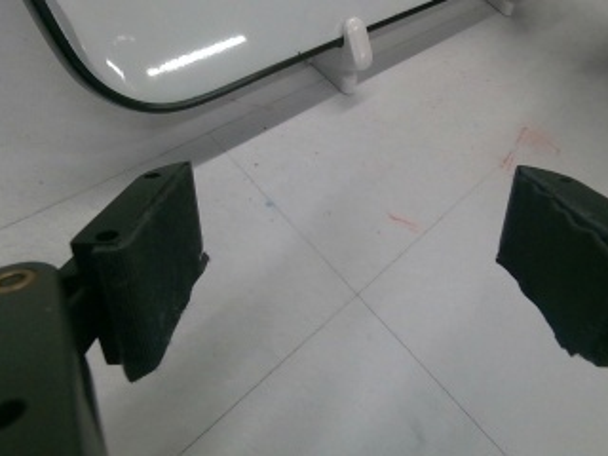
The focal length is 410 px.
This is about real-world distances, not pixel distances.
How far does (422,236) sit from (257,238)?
71 millimetres

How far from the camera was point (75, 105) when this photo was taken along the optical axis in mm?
170

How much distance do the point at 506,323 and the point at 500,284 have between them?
0.058ft

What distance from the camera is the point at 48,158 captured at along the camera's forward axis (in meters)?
0.16

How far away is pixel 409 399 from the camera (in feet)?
0.45

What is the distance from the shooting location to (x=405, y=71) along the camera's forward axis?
230 mm

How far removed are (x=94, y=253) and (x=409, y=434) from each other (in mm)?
112

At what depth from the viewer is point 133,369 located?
0.08 metres

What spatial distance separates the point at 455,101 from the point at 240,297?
0.542 feet

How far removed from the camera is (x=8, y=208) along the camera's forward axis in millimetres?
143

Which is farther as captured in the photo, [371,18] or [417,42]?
[417,42]

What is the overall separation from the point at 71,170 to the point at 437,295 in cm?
14.8

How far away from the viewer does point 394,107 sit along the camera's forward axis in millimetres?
213

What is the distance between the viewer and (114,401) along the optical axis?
0.396 ft

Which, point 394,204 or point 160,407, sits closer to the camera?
point 160,407

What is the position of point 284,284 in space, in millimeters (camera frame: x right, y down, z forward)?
(-7, 20, 150)

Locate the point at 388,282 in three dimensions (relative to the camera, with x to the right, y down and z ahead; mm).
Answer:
(33, 21, 160)

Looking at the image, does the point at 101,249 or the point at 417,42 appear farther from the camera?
the point at 417,42

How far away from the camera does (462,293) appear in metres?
0.17

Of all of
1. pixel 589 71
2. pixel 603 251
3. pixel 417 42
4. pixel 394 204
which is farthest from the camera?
pixel 589 71

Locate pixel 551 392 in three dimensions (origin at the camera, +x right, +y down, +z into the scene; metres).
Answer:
(0.095, 0.063, 0.151)

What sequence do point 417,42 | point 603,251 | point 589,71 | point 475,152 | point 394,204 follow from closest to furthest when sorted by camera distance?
point 603,251, point 394,204, point 475,152, point 417,42, point 589,71

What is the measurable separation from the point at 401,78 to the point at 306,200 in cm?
10.5
